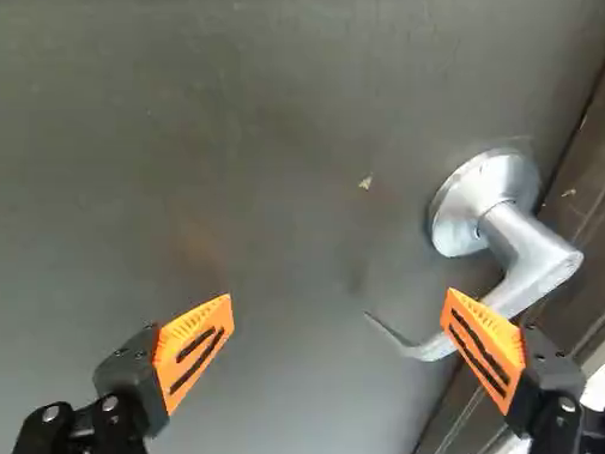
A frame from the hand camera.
Of the dark door at (242, 116) and the spot at (343, 195), the one sitting further away is the spot at (343, 195).
The dark door at (242, 116) and the spot at (504, 393) sit about 16.7 centimeters from each other.
From the look of it, the spot at (425, 23) is 12.6 centimeters from the camera.
The spot at (346, 235) appears at a camera distance of 18.4 centimeters.
The camera depth at the spot at (382, 240) is 19.3 centimeters.
Looking through the camera, the spot at (205, 171) is about 14.6 centimeters away.
The estimated depth of the spot at (504, 393) from the camera is 11.0 centimeters.
The camera is separated from the spot at (594, 296) by 18.0 centimeters.
